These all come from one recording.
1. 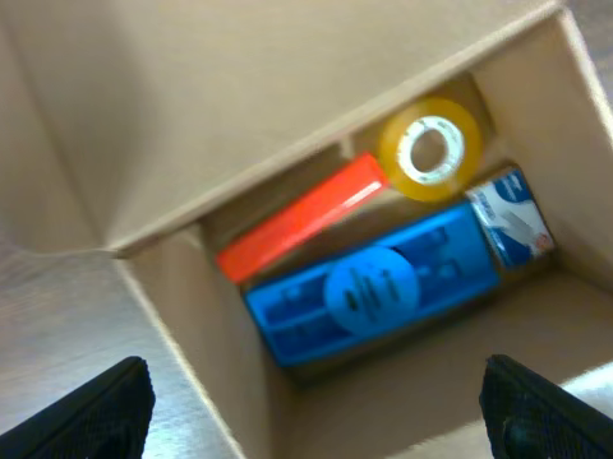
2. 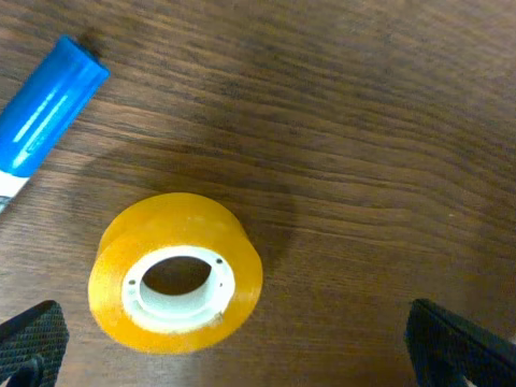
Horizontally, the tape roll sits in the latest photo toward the left.
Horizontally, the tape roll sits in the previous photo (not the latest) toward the right.
